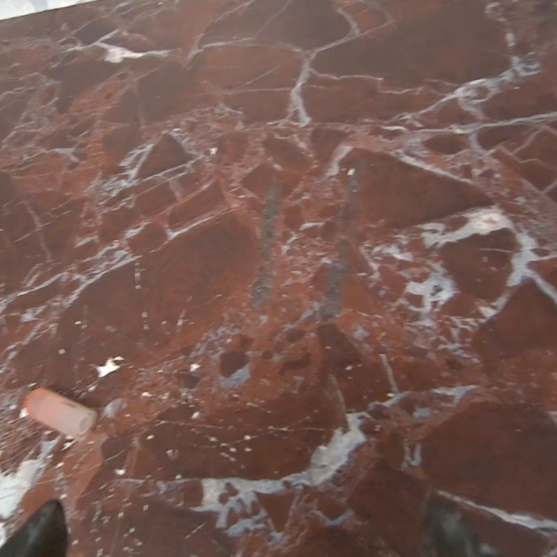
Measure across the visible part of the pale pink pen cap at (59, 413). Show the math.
Real size ~ 3.9 cm
Edges: (26, 398), (90, 427)
Size in the image = sqrt((90 - 26)**2 + (427 - 398)**2) = 70 px
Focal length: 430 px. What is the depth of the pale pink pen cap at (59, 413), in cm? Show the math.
Depth = focal length * real size / size in the image = 430 * 3.9 / 70 = 24.0 cm
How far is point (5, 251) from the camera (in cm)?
30.9
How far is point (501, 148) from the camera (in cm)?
28.3
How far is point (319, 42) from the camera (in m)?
0.368
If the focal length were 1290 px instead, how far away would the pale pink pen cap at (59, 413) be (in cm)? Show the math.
Depth = focal length * real size / size in the image = 1290 * 3.9 / 70 = 71.9 cm
